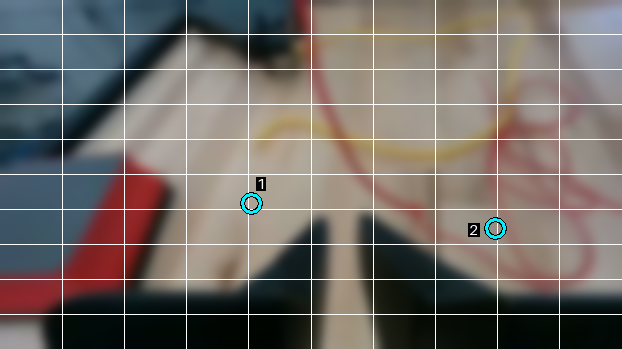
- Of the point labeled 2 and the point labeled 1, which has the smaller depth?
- The point labeled 2.
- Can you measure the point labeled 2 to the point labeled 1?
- 17.6 centimeters.
